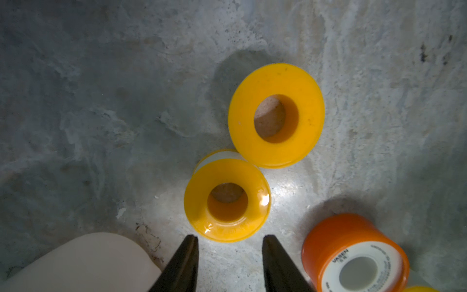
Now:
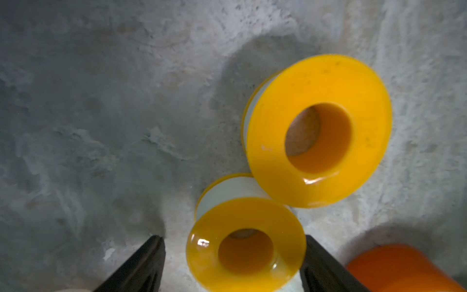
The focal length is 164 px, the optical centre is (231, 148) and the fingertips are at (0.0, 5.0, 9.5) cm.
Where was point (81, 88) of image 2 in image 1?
[114, 81]
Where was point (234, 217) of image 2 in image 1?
[218, 174]
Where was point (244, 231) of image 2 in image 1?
[228, 195]
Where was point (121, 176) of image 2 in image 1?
[136, 147]
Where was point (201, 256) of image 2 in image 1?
[194, 205]
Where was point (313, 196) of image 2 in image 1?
[274, 159]
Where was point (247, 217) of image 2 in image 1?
[227, 174]
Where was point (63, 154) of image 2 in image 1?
[95, 129]
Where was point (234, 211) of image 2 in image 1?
[218, 169]
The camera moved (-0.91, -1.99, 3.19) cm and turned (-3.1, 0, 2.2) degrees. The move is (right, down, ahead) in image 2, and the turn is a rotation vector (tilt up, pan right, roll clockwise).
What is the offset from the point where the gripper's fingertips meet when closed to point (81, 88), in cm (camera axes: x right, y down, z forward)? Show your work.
Match in image 1: (114, 81)
Lens distortion: small
Corrected for the turn = (114, 81) rotated by (3.1, 0, -2.2) degrees = (109, 75)
Parallax in x = 109 - 81 = 28 px
Pixels from centre = 109 - 231 = -122 px
Depth = (focal length × move right - pixels from centre × move ahead) / parallax = (164 × (-0.91) - (-122) × 3.19) / 28 = (-149.24 - (-389.18)) / 28 = 239.94 / 28 = 8.6 cm
Right of the camera ≈ -7.8 cm
Down from the camera ≈ -2.9 cm
Offset = (right, down, depth) - fingertips = (-7.8, -2.9, 8.6) - (0.0, 5.0, 9.5) = (-7.8, -7.9, -0.9) cm
If I closed now, would that point be between the fingertips? no
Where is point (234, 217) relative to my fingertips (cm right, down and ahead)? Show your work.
Match in image 1: (218, 174)
Lens distortion: small
Corrected for the turn = (218, 174) rotated by (3.1, 0, -2.2) degrees = (219, 165)
Parallax in y = 165 - 217 = -52 px
Pixels from centre = 165 - 148 = 17 px
Depth = (focal length × move down - pixels from centre × move ahead) / parallax = (164 × (-1.99) - 17 × 3.19) / (-52) = (-326.36 - 54.23) / (-52) = -380.59 / (-52) = 7.3 cm
Right of the camera ≈ 0.1 cm
Down from the camera ≈ 2.9 cm
Offset = (right, down, depth) - fingertips = (0.1, 2.9, 7.3) - (0.0, 5.0, 9.5) = (0.1, -2.1, -2.2) cm
If I closed now, would that point be between the fingertips? no
